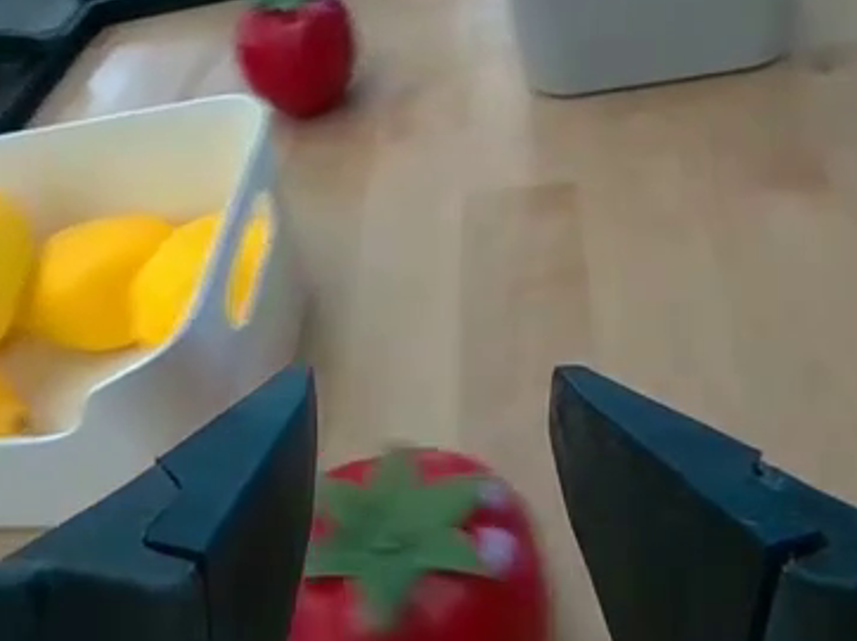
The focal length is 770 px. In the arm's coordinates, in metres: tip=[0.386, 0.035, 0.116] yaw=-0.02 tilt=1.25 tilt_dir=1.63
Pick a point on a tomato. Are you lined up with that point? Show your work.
Tomato: pixel (410, 573)
Spot straight below the gripper: (500, 626)
Error right in the image ≈ -0.015 m
Error up in the image ≈ 0.008 m
Image right, in the arm's axes = (cos(yaw), sin(yaw)) = (cos(-0.02), sin(-0.02)) = (1.000, -0.020)
Image up, in the arm's axes = (-sin(yaw), cos(yaw)) = (0.020, 1.000)
Move = error right × image right + error up × image up = -0.015 × (1.000, -0.020) + 0.008 × (0.020, 1.000) = (-0.015, 0.008) m
New position = tip + move = (0.386, 0.035) + (-0.015, 0.008) = (0.371, 0.043) m
Length of the move = √((-0.015)² + 0.008²) = 0.017 m
Lined up (within 0.02 m)? 0.017 < 0.02, so yes
